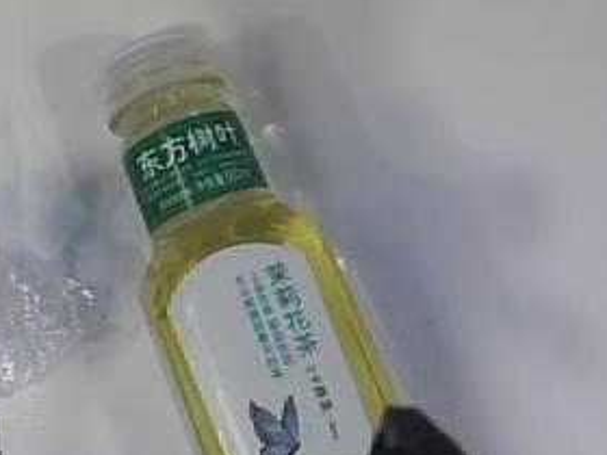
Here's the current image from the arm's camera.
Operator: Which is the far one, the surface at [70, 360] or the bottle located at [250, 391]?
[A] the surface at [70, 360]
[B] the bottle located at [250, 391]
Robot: A
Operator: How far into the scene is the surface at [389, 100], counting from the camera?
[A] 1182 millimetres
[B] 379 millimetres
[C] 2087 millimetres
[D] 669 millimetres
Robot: B
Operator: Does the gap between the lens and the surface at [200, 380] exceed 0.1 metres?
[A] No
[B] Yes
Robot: B
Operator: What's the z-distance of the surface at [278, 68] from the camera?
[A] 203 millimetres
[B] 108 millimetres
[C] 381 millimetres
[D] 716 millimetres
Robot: C
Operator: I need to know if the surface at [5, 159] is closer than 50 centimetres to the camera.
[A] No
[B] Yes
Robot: B
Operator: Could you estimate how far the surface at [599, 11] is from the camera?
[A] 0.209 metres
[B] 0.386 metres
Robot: B
